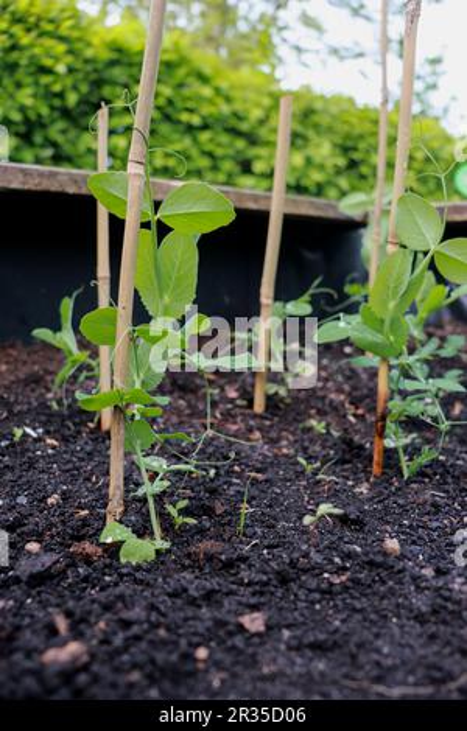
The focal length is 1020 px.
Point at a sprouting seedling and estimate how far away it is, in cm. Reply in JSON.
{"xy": [159, 332], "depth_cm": 52.9}
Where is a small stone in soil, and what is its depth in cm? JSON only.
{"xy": [66, 655], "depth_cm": 46.6}
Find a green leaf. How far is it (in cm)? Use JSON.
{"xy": [148, 274], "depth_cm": 56.9}
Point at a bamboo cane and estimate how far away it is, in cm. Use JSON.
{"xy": [103, 265], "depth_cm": 70.2}
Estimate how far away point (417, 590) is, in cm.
54.4
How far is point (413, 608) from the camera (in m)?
0.527
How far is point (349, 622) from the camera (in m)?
0.515
